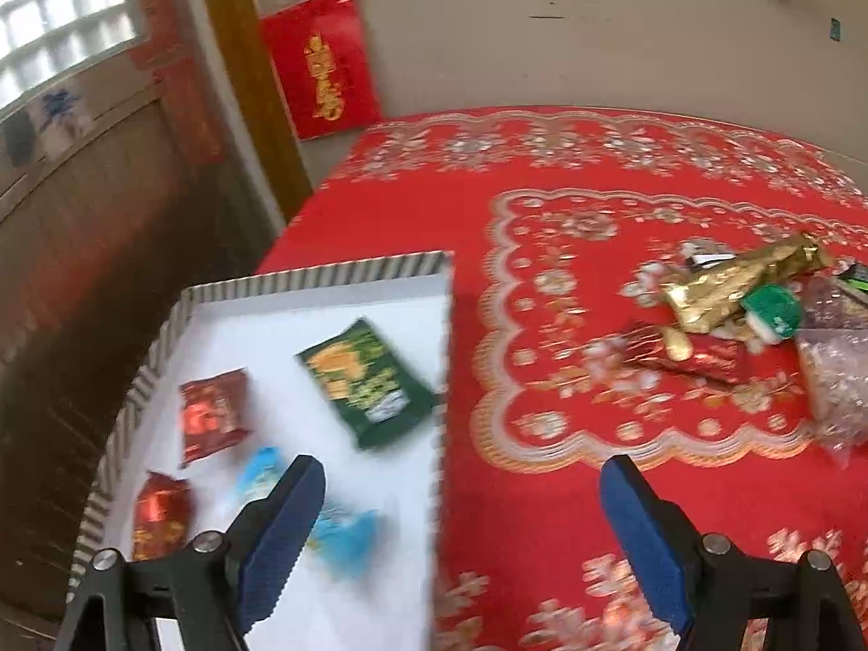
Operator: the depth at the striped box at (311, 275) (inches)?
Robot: In camera coordinates, the striped box at (311, 275) has a depth of 10.3 in.
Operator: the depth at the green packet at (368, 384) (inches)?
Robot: In camera coordinates, the green packet at (368, 384) has a depth of 8.7 in.
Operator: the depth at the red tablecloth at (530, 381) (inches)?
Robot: In camera coordinates, the red tablecloth at (530, 381) has a depth of 8.9 in.
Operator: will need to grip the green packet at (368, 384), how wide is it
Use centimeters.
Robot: Side to side, the width of the green packet at (368, 384) is about 4.9 cm.
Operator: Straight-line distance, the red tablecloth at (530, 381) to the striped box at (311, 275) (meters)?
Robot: The 3D distance between the red tablecloth at (530, 381) and the striped box at (311, 275) comes to 0.164 m.
